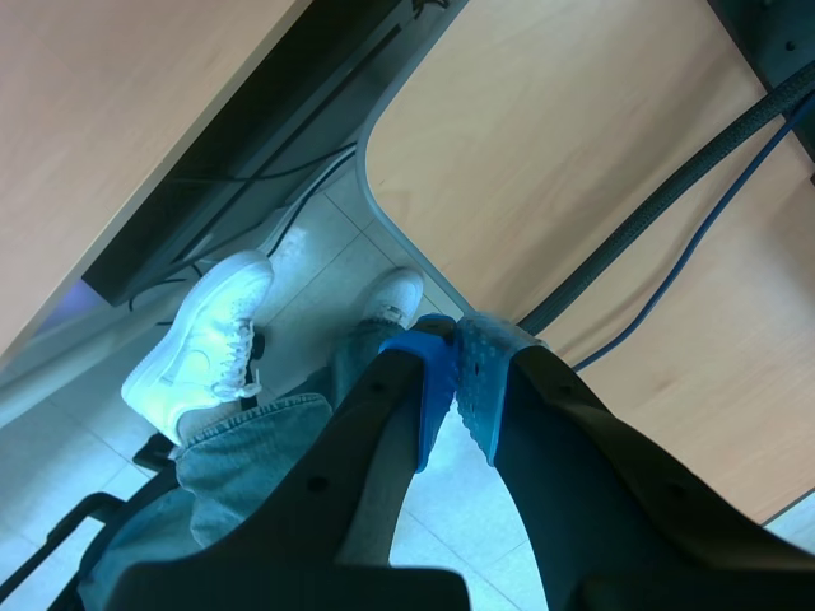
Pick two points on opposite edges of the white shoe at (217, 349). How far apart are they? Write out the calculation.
Actual span ≈ 25.0 cm
Edge pixels: (159, 431), (273, 274)
Span in pixels = √((273 − 159)² + (431 − 274)²) = 194 px
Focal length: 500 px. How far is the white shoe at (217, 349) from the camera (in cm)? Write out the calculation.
Depth = focal length × actual span / span in pixels = 500 × 25.0 / 194 = 64.4 cm
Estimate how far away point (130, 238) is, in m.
0.52
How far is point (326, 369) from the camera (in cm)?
91.2
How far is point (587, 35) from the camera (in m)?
0.31
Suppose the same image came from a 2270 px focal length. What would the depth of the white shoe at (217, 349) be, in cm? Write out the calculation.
Depth = focal length × actual span / span in pixels = 2270 × 25.0 / 194 = 292.5 cm
